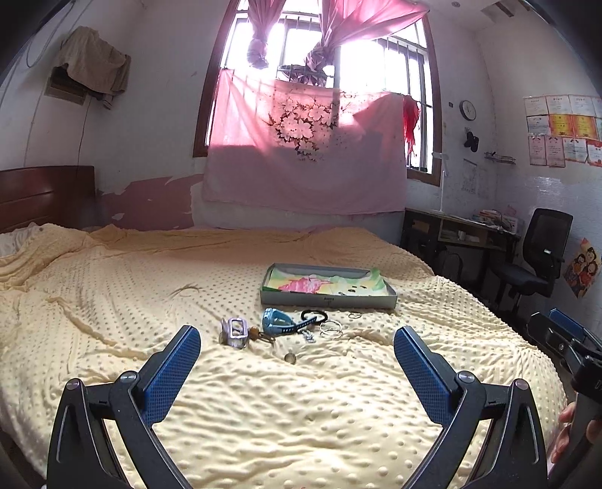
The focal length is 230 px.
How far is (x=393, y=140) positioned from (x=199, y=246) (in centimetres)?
142.7

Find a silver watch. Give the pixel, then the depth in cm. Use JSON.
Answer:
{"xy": [234, 333], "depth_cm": 40.8}

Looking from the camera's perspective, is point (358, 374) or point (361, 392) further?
point (358, 374)

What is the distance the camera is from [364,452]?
0.18m

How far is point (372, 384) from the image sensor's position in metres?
0.30

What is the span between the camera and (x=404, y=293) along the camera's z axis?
612 mm

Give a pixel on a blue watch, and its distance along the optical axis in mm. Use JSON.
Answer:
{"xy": [280, 322], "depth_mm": 472}

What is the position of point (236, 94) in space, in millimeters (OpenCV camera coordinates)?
(-406, -1113, 1199)

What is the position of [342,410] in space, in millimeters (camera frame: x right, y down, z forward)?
(54, 180, 236)

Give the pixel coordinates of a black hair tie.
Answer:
(314, 315)

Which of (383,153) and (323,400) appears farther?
(383,153)

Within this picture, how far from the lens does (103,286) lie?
48.6cm

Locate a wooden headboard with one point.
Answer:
(41, 196)

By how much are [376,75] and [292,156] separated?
996 millimetres

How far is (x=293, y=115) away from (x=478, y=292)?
2187 millimetres

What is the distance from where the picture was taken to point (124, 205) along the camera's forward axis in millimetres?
1303

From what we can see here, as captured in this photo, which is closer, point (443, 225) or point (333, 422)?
point (333, 422)

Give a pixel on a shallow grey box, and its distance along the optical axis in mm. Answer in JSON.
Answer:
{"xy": [327, 301], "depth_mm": 543}

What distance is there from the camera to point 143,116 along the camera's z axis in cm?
112.0

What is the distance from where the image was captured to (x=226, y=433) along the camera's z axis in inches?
7.90

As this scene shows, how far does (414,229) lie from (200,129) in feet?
5.12

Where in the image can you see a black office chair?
(538, 256)

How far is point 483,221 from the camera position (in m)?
1.38
